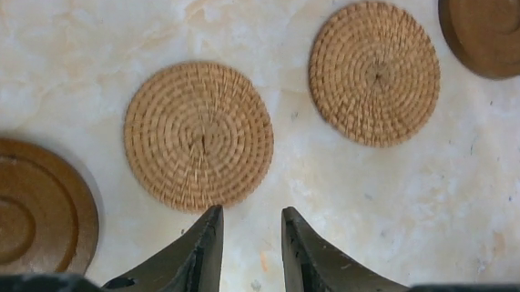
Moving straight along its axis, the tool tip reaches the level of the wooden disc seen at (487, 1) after 8.0 inches.
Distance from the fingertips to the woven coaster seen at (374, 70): 6.7 inches.
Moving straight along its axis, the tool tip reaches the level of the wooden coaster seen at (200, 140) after 3.2 inches.
